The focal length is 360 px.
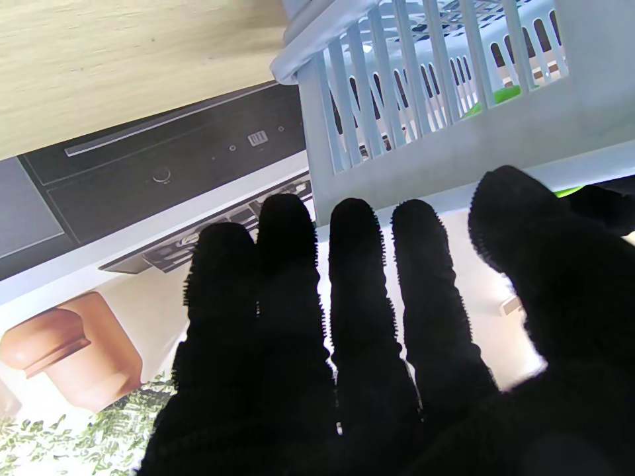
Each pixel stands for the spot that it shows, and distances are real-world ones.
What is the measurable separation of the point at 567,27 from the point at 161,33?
279 millimetres

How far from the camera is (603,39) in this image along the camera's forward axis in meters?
0.132

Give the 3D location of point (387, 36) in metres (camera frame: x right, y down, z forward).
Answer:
(0.046, -0.131, 0.230)

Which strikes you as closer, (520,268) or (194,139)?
(520,268)

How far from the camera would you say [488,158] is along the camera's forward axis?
0.169 meters

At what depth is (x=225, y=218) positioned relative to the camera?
52.6 cm

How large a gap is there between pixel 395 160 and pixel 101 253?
0.411 metres

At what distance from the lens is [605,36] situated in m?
0.131

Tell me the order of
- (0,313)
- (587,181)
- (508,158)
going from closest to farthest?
1. (587,181)
2. (508,158)
3. (0,313)

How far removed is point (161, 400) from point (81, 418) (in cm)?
8.5

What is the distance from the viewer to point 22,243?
44.8cm

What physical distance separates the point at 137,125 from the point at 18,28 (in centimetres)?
25.6

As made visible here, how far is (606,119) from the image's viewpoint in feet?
0.433

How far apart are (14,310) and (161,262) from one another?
0.154 m

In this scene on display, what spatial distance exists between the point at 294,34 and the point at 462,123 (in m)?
0.158

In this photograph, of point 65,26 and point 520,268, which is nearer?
point 520,268

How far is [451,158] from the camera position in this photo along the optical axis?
0.612 feet

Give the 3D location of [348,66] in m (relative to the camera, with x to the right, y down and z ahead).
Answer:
(0.023, -0.123, 0.256)

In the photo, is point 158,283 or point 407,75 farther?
point 158,283

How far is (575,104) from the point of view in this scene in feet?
0.460

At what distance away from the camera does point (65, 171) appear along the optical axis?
459 millimetres

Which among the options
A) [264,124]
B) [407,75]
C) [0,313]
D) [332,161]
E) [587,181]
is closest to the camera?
[587,181]

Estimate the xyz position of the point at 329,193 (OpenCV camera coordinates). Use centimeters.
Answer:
(1.0, -3.2, 26.2)
